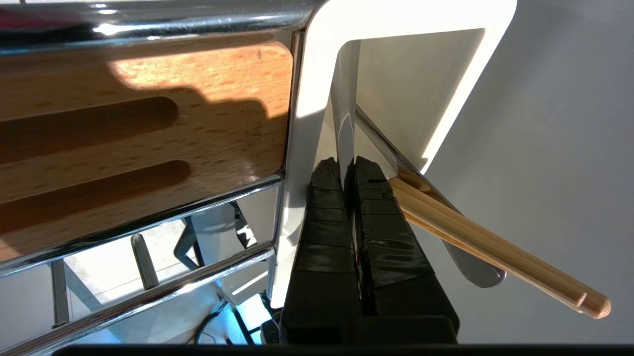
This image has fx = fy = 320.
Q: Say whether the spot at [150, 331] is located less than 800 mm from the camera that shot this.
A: No.
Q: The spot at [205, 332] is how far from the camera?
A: It's about 55.7 in away.
